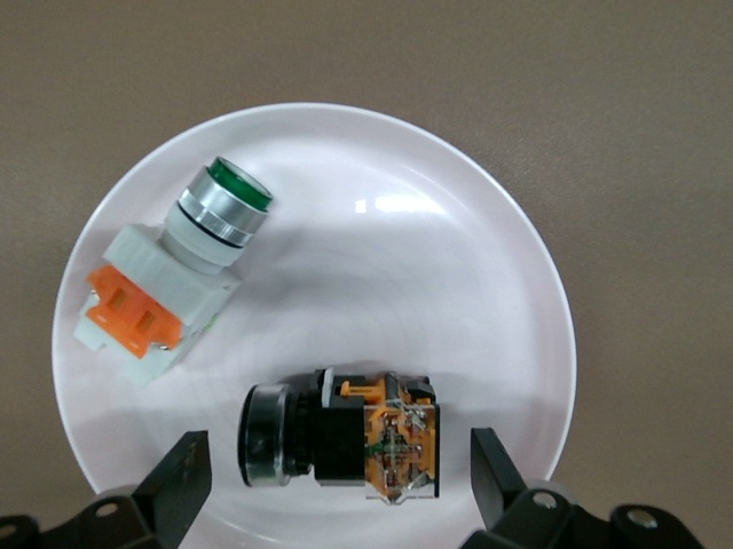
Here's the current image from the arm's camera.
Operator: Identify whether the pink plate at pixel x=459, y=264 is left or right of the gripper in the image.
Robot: right
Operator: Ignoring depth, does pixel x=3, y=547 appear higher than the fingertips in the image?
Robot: no
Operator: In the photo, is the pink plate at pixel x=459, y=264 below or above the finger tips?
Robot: above
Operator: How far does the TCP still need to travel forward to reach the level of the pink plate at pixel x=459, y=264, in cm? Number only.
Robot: 0.6
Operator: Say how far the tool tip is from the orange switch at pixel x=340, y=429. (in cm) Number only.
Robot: 1.8
